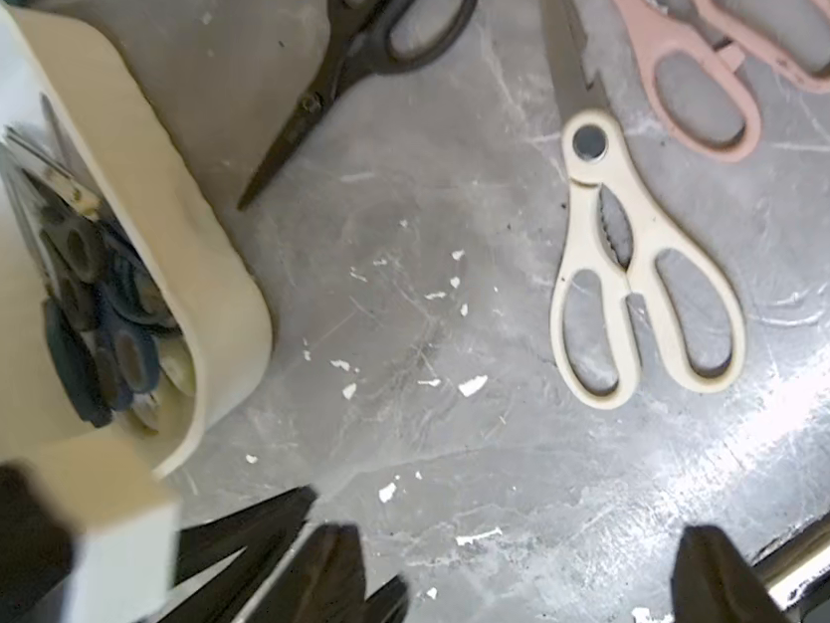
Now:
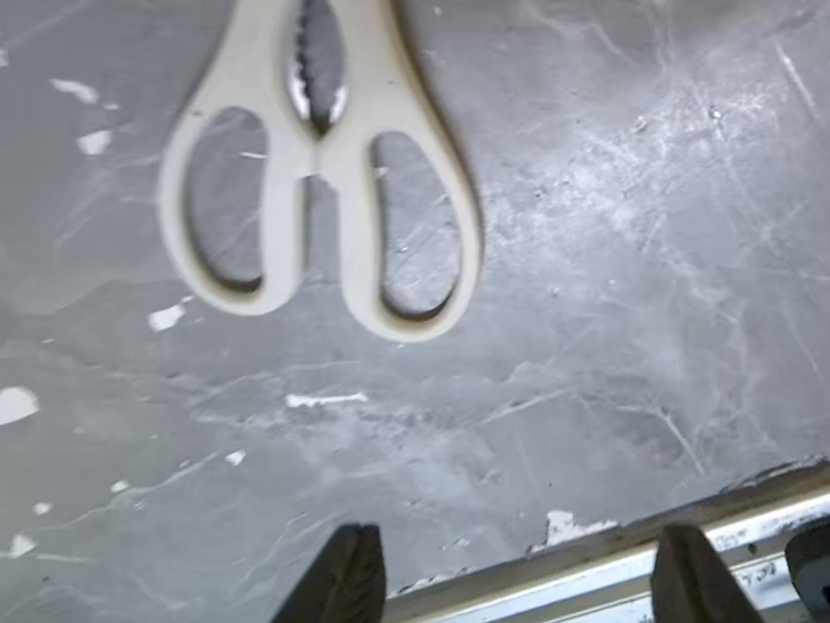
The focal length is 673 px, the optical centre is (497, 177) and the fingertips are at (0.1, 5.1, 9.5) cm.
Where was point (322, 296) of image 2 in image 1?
[468, 461]
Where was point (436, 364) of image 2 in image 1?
[536, 498]
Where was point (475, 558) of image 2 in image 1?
out of view
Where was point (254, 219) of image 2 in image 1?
[427, 419]
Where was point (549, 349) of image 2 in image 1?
[598, 475]
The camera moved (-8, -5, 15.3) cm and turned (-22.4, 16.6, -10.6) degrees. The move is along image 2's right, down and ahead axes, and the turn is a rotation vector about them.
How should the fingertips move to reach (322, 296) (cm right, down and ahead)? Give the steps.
Match in image 1: (468, 461)
Lens distortion: small, but non-square pixels can throw off triangulation
Depth by eye ≈ 20.2 cm
Right of the camera ≈ -5.3 cm
Down from the camera ≈ 3.3 cm
From the fingertips = (right, down, depth) - fingertips = (-5.3, 3.3, 20.2) - (0.1, 5.1, 9.5) = (-5.4, -1.8, 10.7) cm
Between the fingers? no
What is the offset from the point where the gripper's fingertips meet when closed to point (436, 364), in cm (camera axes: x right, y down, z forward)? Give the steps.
Match in image 1: (536, 498)
Lens distortion: small, but non-square pixels can throw off triangulation
Depth by eye ≈ 20.8 cm
Right of the camera ≈ -1.9 cm
Down from the camera ≈ 5.4 cm
From the fingertips = (right, down, depth) - fingertips = (-1.9, 5.4, 20.8) - (0.1, 5.1, 9.5) = (-2.0, 0.3, 11.3) cm
Between the fingers? no
